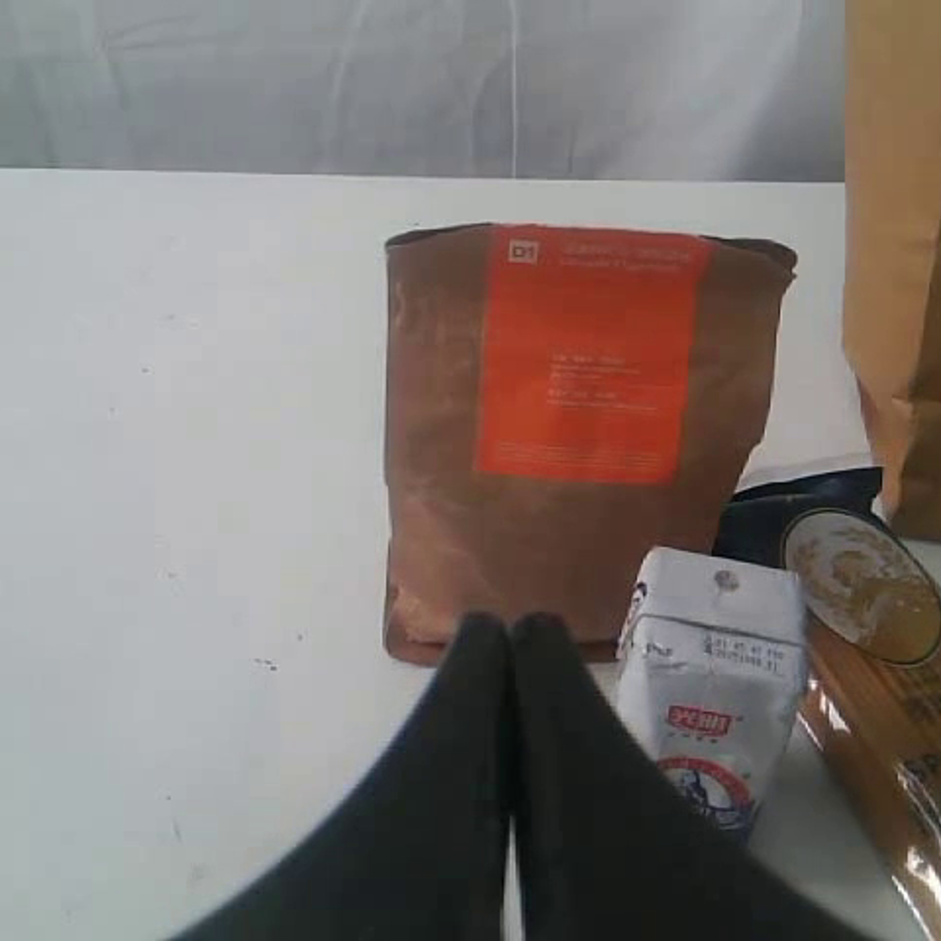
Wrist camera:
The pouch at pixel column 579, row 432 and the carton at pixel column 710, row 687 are 9.1cm apart.
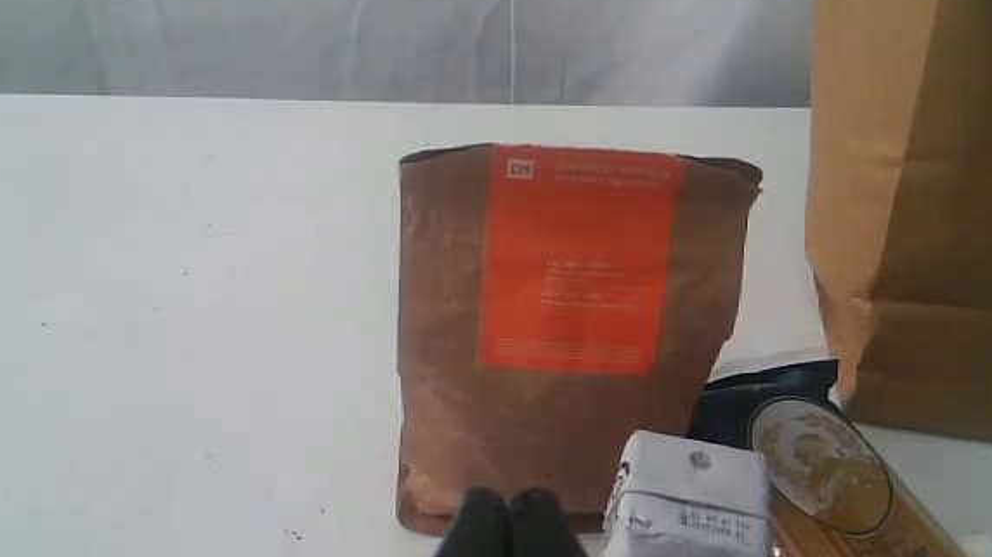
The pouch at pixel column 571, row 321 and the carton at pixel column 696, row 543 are 9.2cm apart.
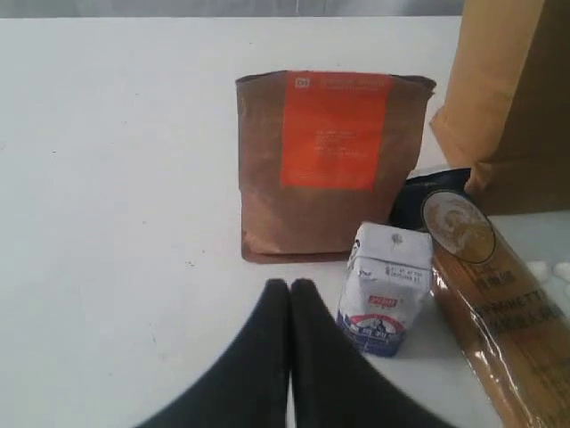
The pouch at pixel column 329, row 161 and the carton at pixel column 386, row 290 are 9.2cm apart.
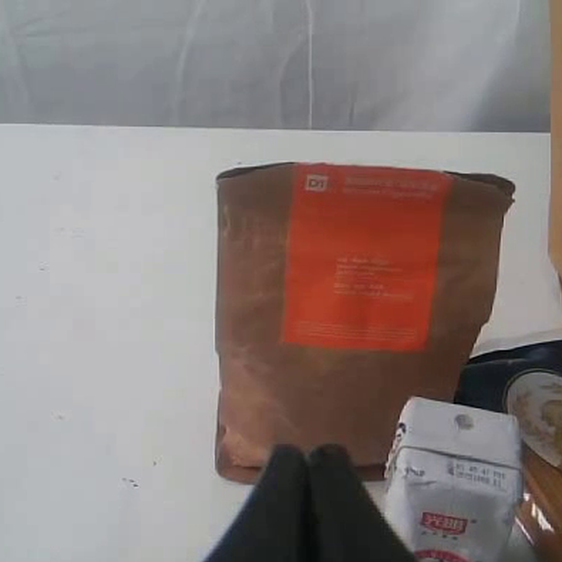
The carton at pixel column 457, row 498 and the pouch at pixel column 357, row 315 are 9.2cm apart.
